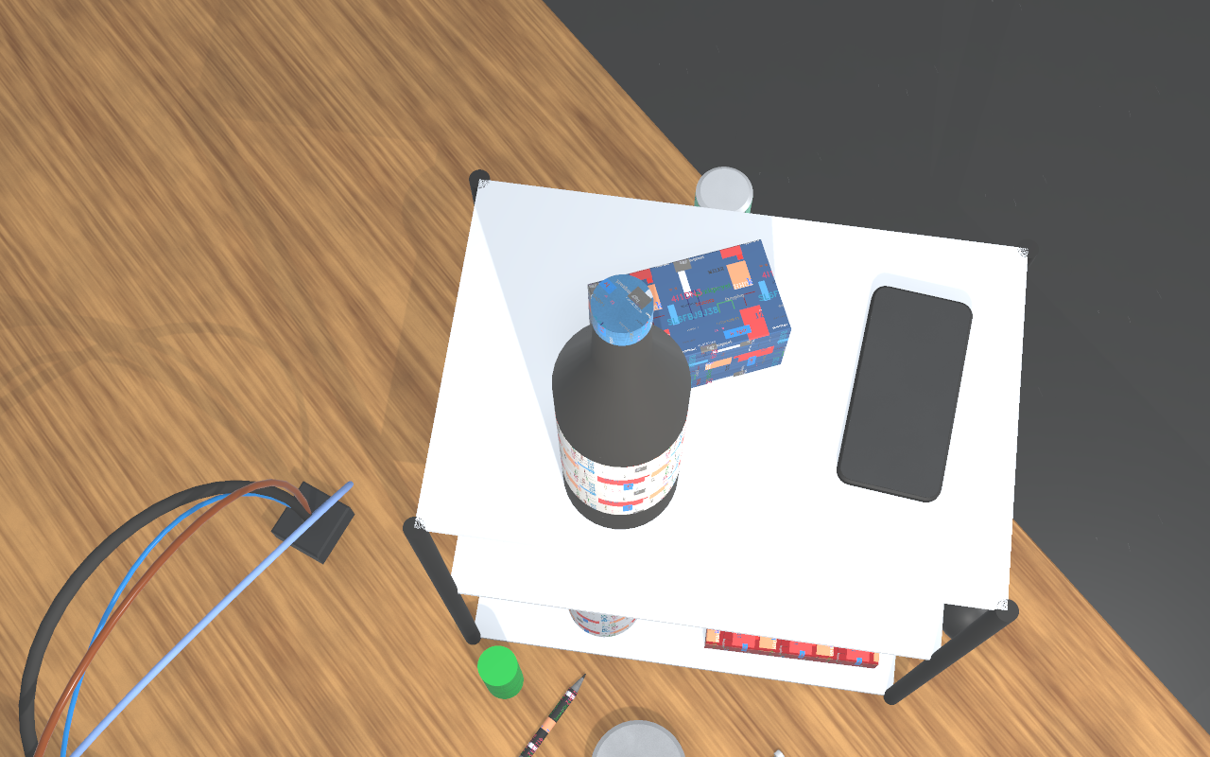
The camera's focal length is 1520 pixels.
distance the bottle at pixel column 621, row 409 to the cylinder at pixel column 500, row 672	0.57 metres.
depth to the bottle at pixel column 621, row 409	0.79 metres.
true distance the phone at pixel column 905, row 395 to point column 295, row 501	0.60 metres.
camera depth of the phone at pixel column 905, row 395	1.01 metres.
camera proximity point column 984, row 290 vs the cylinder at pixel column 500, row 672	Point column 984, row 290.
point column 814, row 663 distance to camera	1.39 metres.
